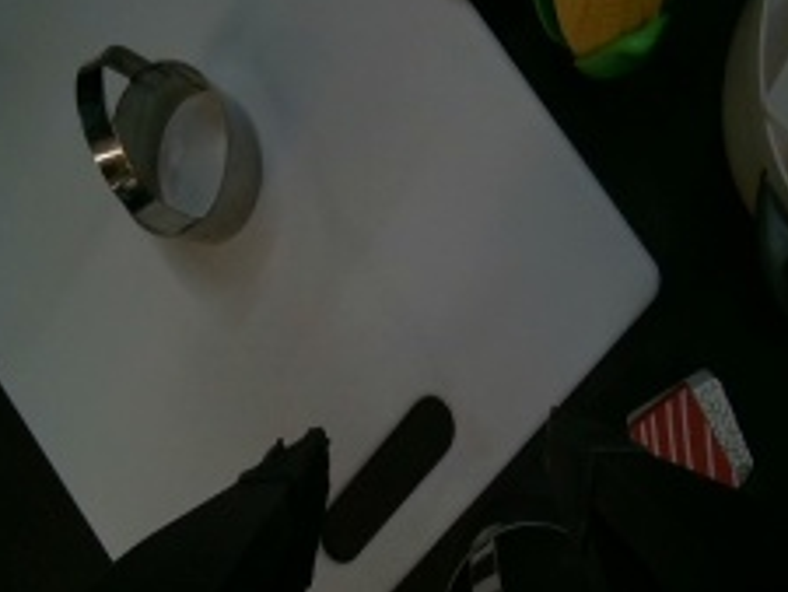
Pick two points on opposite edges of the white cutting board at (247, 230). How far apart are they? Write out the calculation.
Actual size ≈ 29.4 cm
Edge pixels: (16, 397), (499, 49)
Size in the image = √((499 - 16)² + (397 - 49)²) = 595 px
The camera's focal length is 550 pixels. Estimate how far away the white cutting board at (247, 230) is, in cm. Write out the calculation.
Depth = focal length · actual size / size in the image = 550 · 29.4 / 595 = 27.2 cm
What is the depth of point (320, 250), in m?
0.268
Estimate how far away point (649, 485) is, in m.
0.101
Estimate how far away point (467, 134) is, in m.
0.252
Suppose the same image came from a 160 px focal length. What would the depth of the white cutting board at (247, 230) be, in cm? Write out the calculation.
Depth = focal length · actual size / size in the image = 160 · 29.4 / 595 = 7.9 cm
